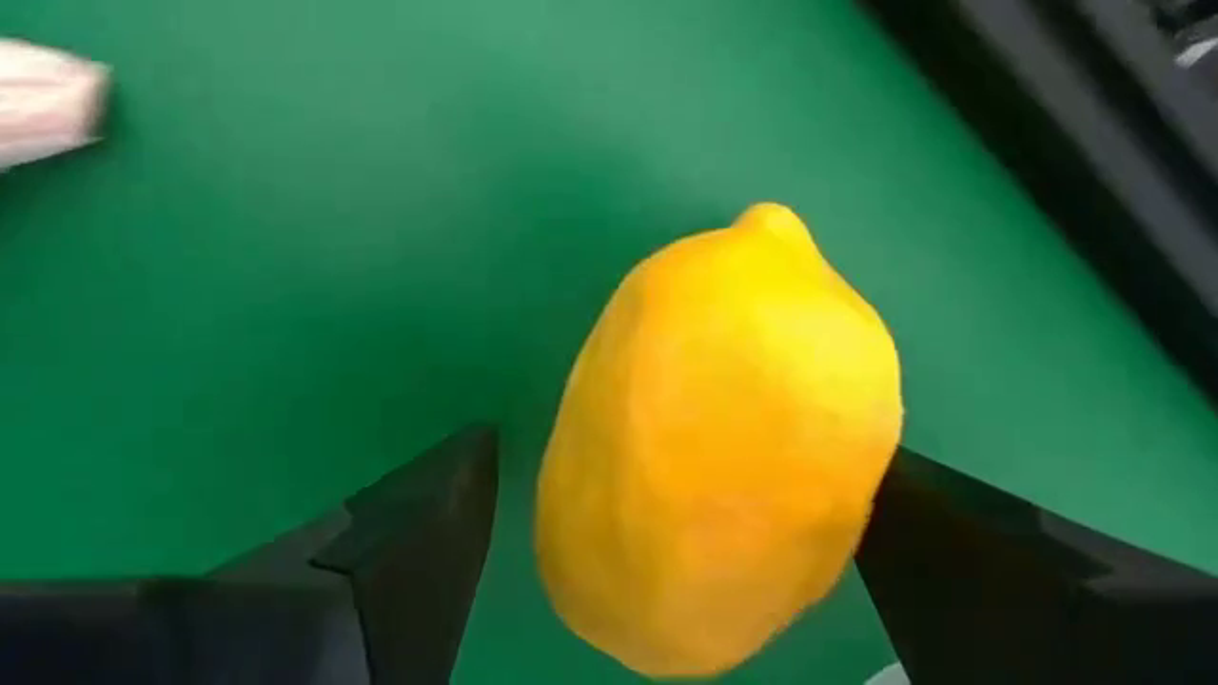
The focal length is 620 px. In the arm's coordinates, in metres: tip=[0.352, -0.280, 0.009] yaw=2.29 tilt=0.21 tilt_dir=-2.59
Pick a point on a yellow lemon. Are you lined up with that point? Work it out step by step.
Yellow lemon: at (724, 419)
Going straight down, the gripper lands at: (668, 450)
Gap right in the image ≈ 0.003 m
Gap up in the image ≈ 0.015 m
Image right, in the arm's axes = (cos(yaw), sin(yaw)) = (cos(2.29), sin(2.29)) = (-0.659, 0.752)
Image up, in the arm's axes = (-sin(yaw), cos(yaw)) = (-0.752, -0.659)
Move = gap right * image right + gap up * image up = 0.003 * (-0.659, 0.752) + 0.015 * (-0.752, -0.659) = (-0.013, -0.008) m
Target = tip + move = (0.352, -0.280) + (-0.013, -0.008) = (0.339, -0.288) m
Distance to move = sqrt((-0.013)^2 + (-0.008)^2) = 0.015 m
Lined up (within 0.02 m)? 0.015 < 0.02, so yes
